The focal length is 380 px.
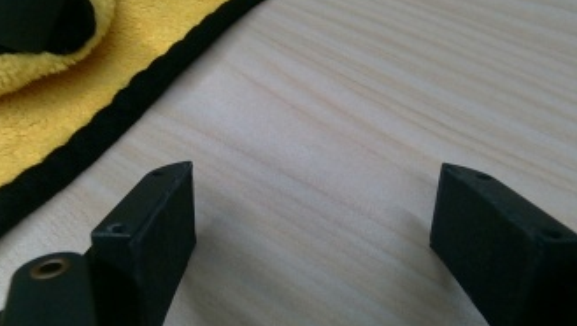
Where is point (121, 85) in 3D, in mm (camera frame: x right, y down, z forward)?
(-58, -27, 131)

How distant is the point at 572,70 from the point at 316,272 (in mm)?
121

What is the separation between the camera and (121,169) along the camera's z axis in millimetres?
117

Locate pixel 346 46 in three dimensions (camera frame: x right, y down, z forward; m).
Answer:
(0.022, -0.045, 0.146)

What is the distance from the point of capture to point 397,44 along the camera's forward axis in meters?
0.147

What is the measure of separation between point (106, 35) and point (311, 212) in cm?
10.3

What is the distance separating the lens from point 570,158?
0.401 ft

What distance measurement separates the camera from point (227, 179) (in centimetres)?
11.6

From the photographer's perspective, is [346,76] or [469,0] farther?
[469,0]

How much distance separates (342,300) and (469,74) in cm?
9.4

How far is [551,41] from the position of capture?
5.87 inches

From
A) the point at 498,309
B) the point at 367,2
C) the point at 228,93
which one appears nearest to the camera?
the point at 498,309

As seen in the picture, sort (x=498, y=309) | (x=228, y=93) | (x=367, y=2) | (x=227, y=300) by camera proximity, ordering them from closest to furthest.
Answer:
(x=498, y=309) < (x=227, y=300) < (x=228, y=93) < (x=367, y=2)

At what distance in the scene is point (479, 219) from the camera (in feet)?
0.246

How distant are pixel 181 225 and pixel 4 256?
0.210 ft

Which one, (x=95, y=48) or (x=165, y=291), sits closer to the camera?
(x=165, y=291)

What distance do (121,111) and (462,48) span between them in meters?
0.127

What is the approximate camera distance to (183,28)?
0.474 ft

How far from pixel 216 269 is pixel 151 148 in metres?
0.046

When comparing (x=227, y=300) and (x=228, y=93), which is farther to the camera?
(x=228, y=93)

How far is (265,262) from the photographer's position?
0.104 meters

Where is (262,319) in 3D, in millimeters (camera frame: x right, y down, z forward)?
(-7, 40, 97)

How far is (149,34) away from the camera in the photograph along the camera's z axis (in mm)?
143
